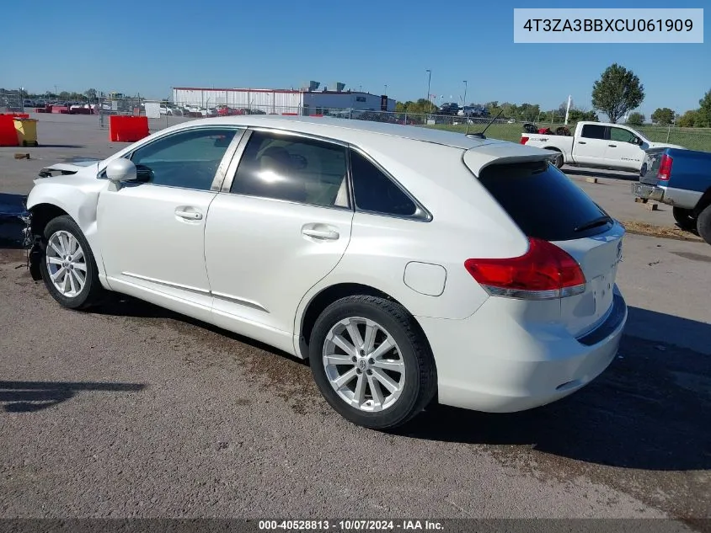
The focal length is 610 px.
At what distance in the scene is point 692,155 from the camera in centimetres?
989

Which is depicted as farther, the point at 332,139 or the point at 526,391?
the point at 332,139

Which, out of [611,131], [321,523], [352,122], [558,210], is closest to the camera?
[321,523]

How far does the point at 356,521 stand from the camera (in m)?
2.73

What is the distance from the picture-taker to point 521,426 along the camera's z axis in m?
3.67

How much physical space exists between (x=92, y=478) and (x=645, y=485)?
2736 millimetres

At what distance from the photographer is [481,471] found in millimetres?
3165

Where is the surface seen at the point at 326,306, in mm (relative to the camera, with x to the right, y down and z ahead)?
(-172, 239, 3633)

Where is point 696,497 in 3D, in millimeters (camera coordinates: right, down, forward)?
(1686, 1142, 3034)

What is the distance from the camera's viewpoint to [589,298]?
3.25 m

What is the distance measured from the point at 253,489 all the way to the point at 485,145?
7.52 ft

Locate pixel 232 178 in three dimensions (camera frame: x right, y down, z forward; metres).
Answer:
(-0.81, -0.58, 4.02)

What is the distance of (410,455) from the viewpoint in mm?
3270

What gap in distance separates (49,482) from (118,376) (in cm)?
113

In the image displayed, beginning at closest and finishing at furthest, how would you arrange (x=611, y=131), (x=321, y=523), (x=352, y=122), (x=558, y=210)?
(x=321, y=523) → (x=558, y=210) → (x=352, y=122) → (x=611, y=131)

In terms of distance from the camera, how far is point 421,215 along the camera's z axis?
326cm

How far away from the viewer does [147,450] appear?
10.3ft

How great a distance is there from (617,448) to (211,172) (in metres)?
3.07

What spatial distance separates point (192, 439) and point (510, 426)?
184cm

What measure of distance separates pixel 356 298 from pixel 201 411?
3.76ft

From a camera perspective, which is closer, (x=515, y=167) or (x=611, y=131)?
(x=515, y=167)

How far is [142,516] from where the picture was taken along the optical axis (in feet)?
8.75

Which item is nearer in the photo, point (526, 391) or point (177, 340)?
point (526, 391)
